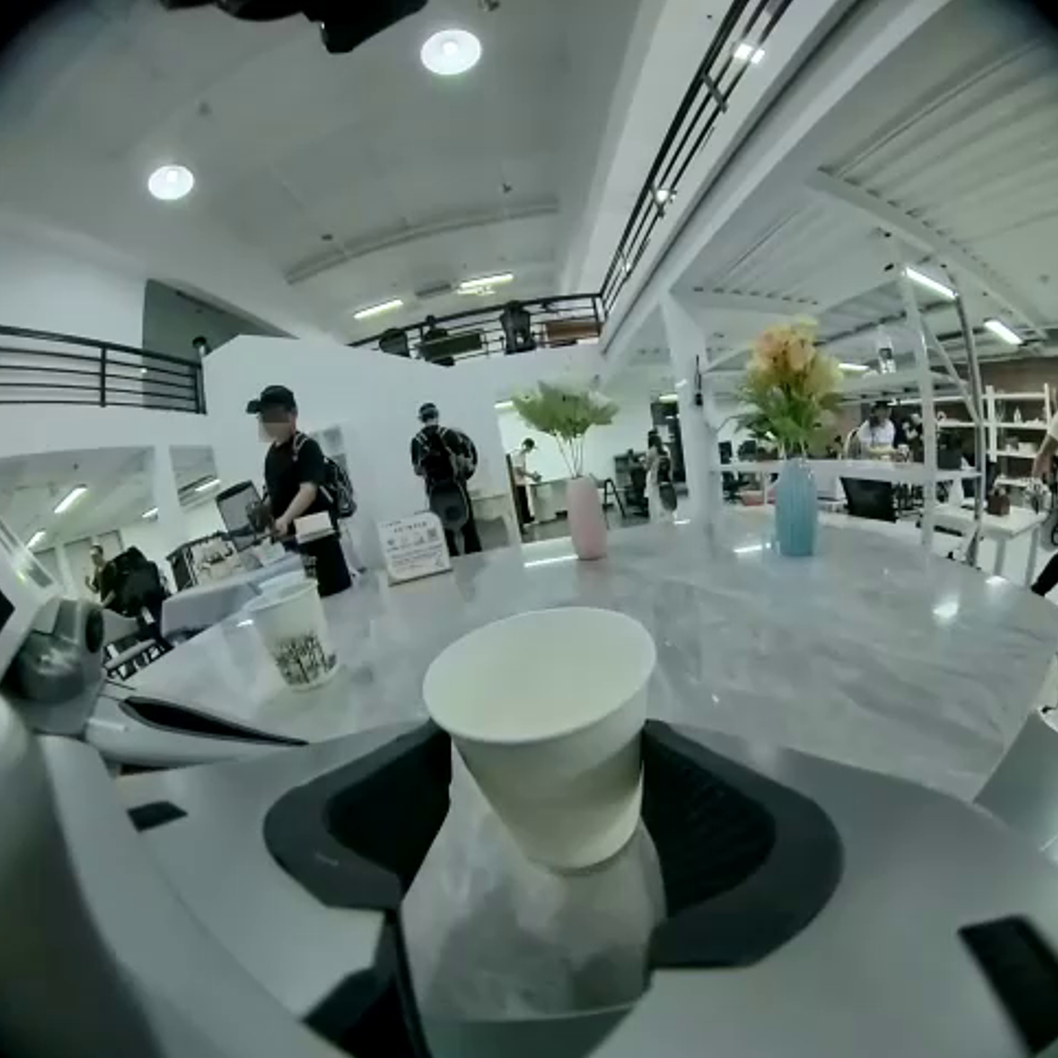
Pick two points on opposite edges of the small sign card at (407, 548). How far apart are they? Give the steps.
Physical size ≈ 11.8 cm
Edges: (383, 554), (445, 539)
Size in pixels = √((445 − 383)² + (554 − 539)²) = 64 px
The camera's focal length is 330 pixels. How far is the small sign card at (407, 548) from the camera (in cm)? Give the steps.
Distance from the camera = focal length × physical size ÷ size in pixels = 330 × 11.8 ÷ 64 = 60.8 cm
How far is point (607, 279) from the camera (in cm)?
384.4
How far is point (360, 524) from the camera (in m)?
3.372
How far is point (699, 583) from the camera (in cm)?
35.5
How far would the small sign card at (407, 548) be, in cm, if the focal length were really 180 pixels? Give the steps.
Distance from the camera = focal length × physical size ÷ size in pixels = 180 × 11.8 ÷ 64 = 33.2 cm
